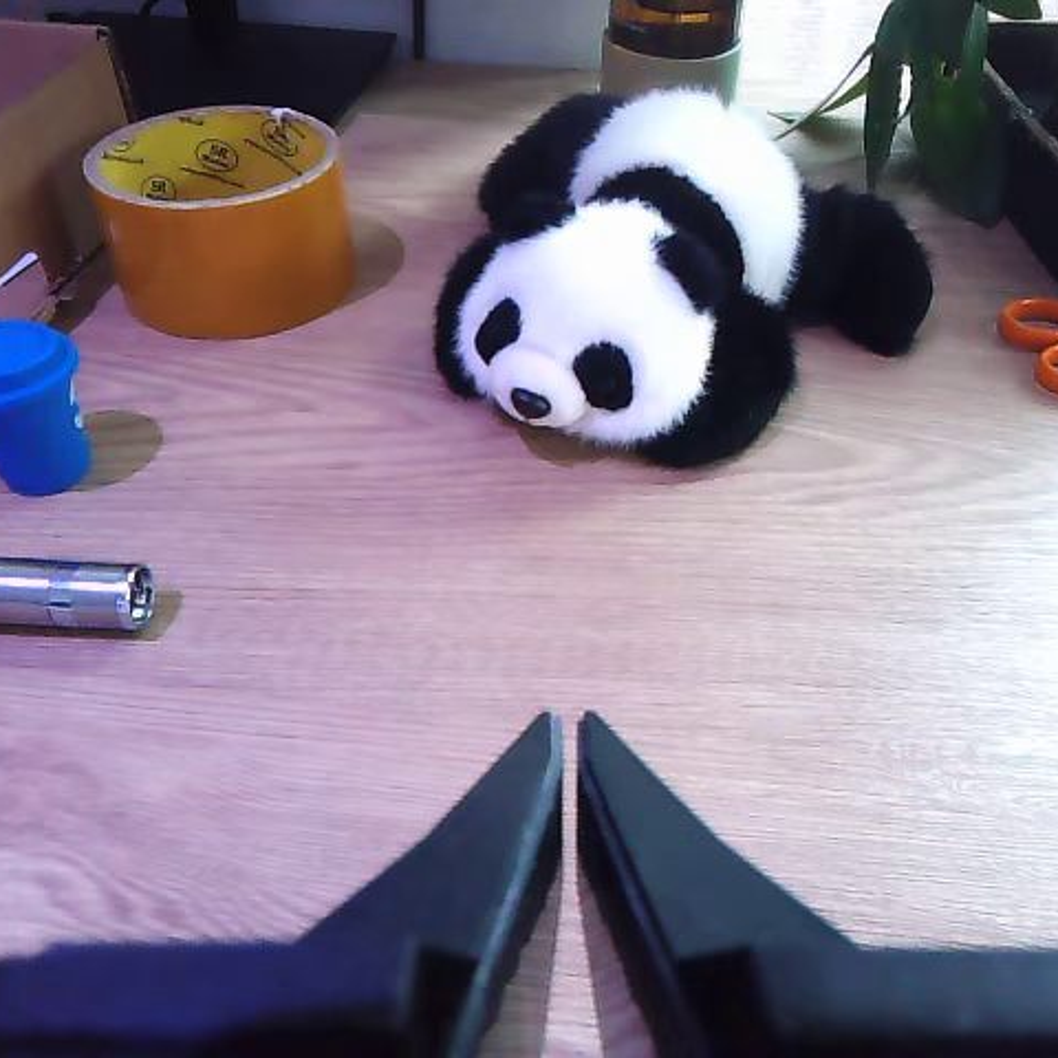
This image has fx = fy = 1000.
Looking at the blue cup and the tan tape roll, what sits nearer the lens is the blue cup.
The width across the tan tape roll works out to 8.1 cm.
